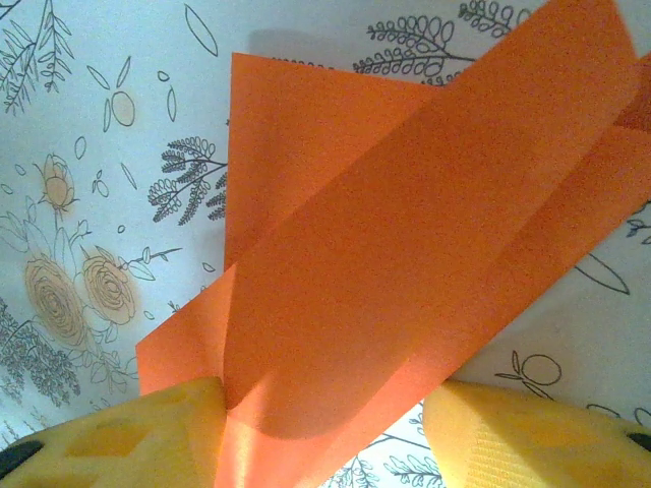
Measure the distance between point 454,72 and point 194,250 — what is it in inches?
3.14

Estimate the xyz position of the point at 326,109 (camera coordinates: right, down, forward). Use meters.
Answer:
(0.000, -0.026, 0.078)

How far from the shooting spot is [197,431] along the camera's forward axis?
77 millimetres

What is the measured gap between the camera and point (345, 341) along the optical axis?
0.268 feet

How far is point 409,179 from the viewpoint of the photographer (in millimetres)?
68

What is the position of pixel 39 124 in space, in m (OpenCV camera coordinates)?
(-0.094, -0.039, 0.127)

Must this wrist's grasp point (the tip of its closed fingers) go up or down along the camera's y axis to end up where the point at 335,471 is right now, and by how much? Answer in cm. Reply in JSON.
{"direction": "down", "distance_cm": 2.2}

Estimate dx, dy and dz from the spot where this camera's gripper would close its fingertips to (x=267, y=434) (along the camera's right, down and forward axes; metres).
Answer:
(-0.016, 0.010, 0.001)

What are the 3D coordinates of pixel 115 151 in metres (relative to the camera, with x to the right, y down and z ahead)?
(-0.062, -0.027, 0.114)

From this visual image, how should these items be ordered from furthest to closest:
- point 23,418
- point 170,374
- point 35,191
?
point 23,418, point 35,191, point 170,374

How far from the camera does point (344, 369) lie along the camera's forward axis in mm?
84

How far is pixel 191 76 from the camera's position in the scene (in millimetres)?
93

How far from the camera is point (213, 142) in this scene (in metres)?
0.096

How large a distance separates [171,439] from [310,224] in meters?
0.045

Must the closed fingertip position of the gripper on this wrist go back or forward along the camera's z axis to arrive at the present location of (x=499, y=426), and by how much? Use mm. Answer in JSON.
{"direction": "back", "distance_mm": 27}

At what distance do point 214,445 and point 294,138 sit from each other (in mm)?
69

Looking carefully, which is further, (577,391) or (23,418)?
(23,418)

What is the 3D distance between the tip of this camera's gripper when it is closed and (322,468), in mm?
21

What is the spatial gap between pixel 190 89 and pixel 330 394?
78 mm

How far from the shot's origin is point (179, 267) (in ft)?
0.383

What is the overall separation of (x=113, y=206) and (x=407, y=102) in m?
0.097

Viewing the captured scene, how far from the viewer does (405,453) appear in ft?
0.325

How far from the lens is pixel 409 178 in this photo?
68mm

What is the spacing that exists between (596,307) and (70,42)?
0.141m

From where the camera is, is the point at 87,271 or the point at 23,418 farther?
the point at 23,418

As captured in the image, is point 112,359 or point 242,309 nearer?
point 242,309

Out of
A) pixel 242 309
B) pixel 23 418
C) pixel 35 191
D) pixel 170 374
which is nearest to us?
pixel 242 309
